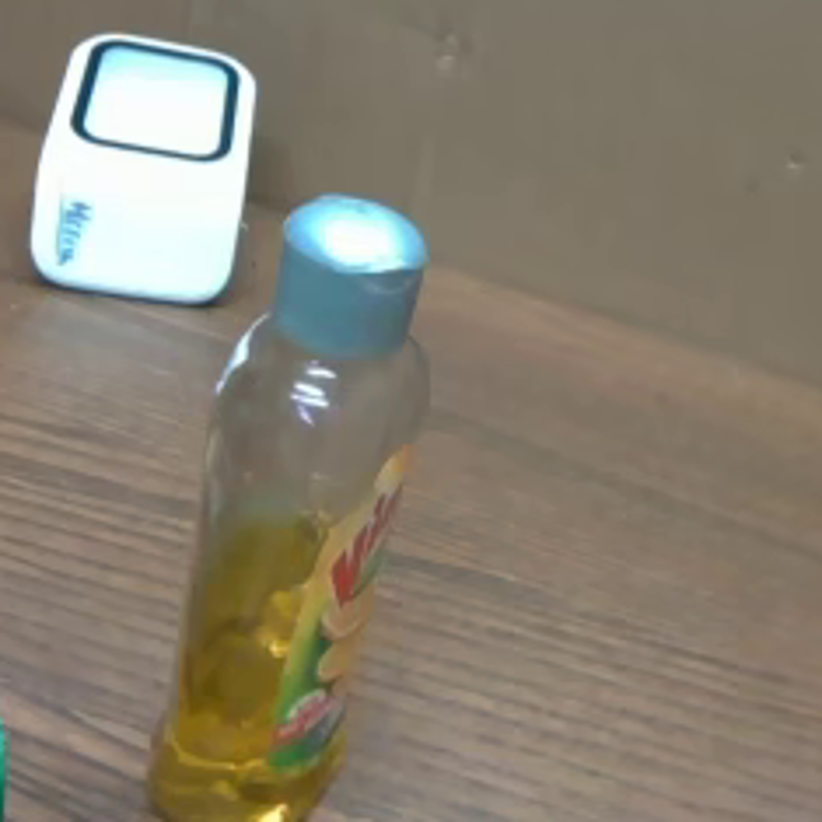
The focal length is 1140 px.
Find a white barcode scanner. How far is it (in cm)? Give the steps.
Pixel: (145, 155)
Edge pixels: (44, 153), (244, 182)
Apparent size = sqrt((244 - 44)**2 + (182 - 153)**2) = 202 px
Actual size ~ 8.7 cm
Distance = focal length * actual size / apparent size = 1140 * 8.7 / 202 = 49.1 cm
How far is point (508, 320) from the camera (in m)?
0.61
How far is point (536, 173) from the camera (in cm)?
62.5
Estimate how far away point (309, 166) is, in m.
0.65
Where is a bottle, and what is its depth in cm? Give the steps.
Pixel: (323, 386)
Edge pixels: (205, 500), (378, 542)
Apparent size = sqrt((378 - 205)**2 + (542 - 500)**2) = 178 px
Actual size ~ 3.9 cm
Distance = focal length * actual size / apparent size = 1140 * 3.9 / 178 = 25.0 cm
